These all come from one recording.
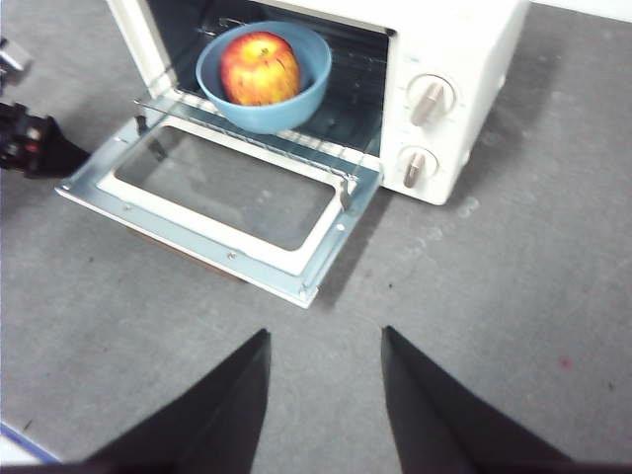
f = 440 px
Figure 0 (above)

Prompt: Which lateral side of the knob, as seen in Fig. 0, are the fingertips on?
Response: left

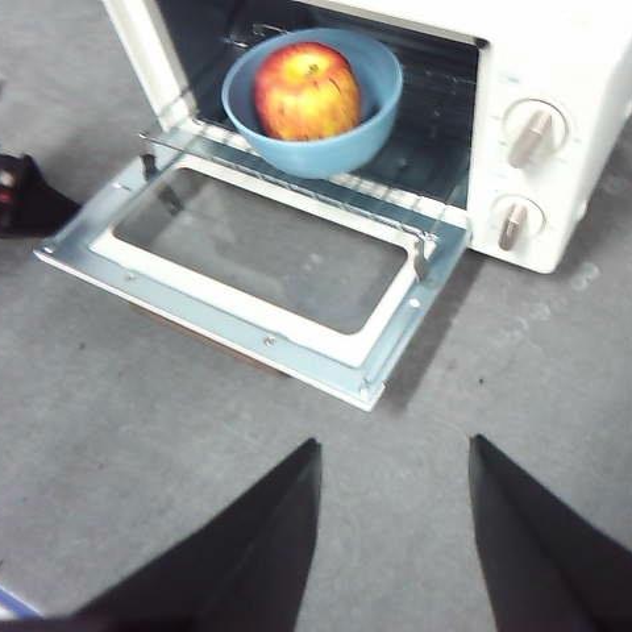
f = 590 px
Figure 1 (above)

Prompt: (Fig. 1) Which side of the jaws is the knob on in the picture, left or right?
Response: right

